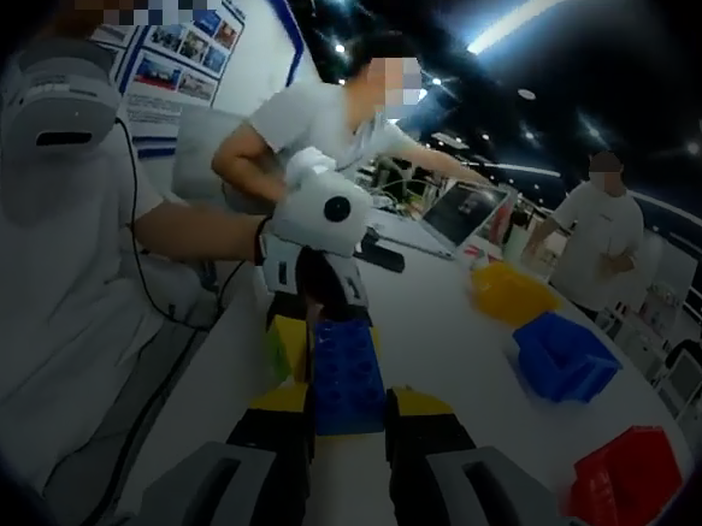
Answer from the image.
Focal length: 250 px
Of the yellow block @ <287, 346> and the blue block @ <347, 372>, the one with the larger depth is the yellow block.
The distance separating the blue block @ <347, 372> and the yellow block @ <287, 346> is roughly 0.044 m.
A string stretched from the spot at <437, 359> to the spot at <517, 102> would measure 3.794 m.
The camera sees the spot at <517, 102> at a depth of 2.368 m.
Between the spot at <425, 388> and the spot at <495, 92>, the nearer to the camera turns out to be the spot at <425, 388>.
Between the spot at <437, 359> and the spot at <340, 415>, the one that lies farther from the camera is the spot at <437, 359>.
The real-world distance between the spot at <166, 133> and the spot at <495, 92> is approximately 3.718 m.
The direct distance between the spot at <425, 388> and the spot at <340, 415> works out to 0.148 m.
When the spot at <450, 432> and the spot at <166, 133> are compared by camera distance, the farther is the spot at <166, 133>.
